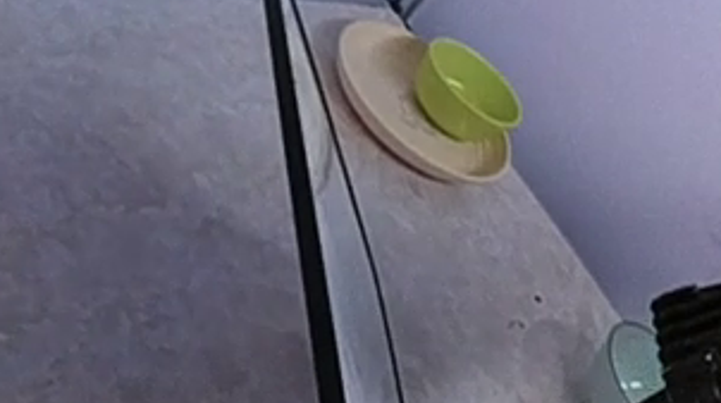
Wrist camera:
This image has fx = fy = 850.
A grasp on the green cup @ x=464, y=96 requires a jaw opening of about 100 mm.
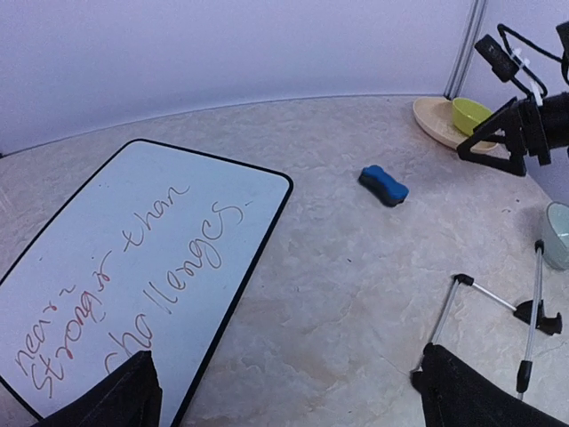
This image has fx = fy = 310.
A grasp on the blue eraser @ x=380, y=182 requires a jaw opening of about 34 mm.
